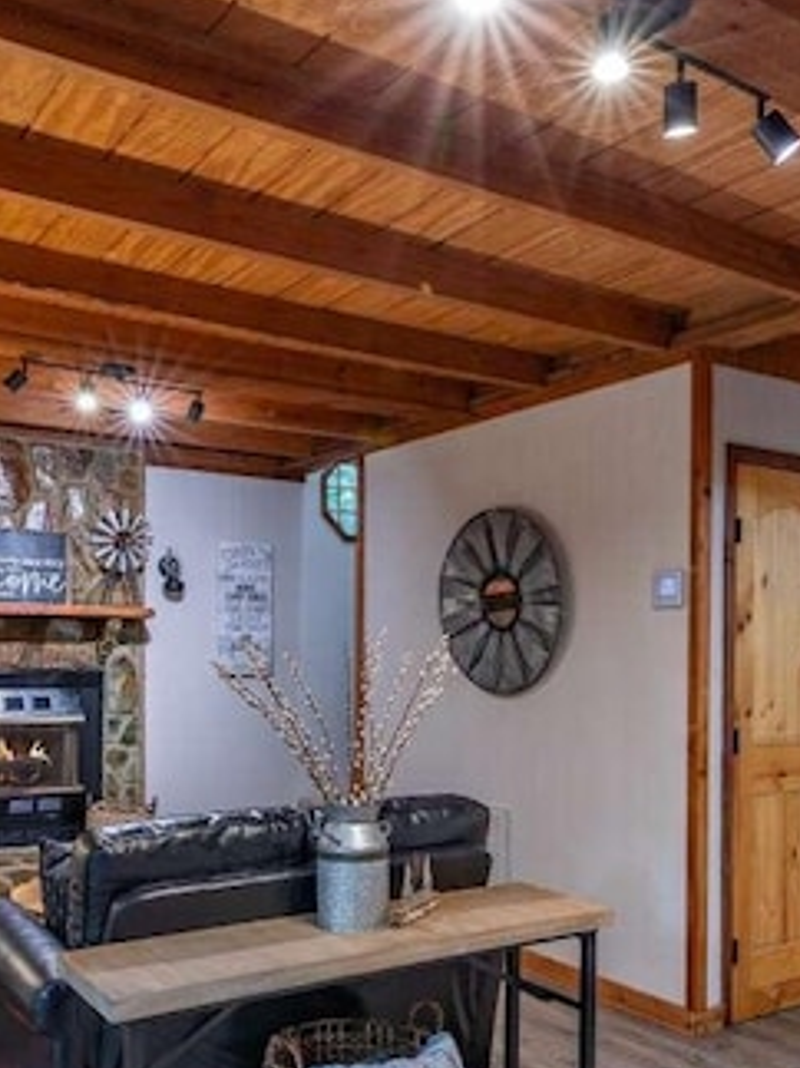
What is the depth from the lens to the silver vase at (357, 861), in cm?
253.3
